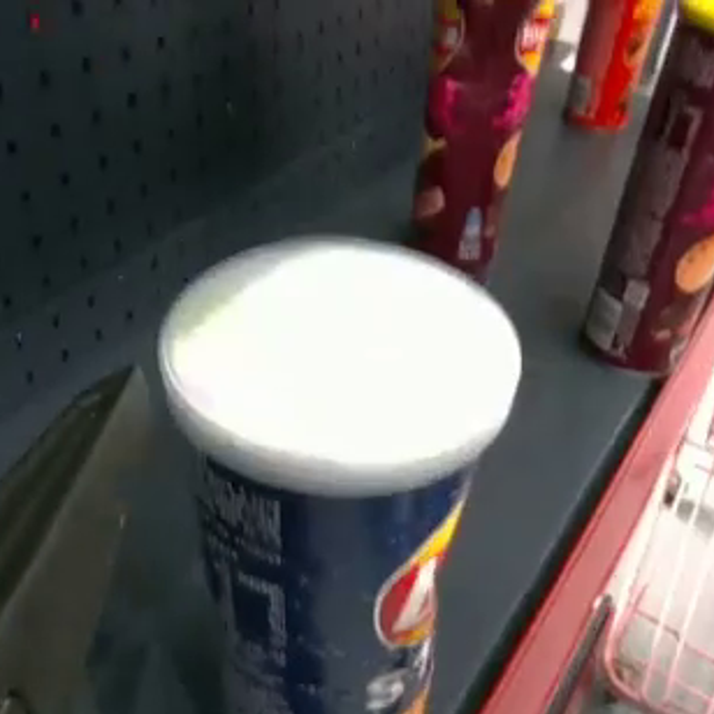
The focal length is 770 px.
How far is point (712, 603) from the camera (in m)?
1.44
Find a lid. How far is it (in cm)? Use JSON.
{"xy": [341, 348], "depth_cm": 14.8}
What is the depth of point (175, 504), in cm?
39.4
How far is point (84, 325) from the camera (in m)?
0.45
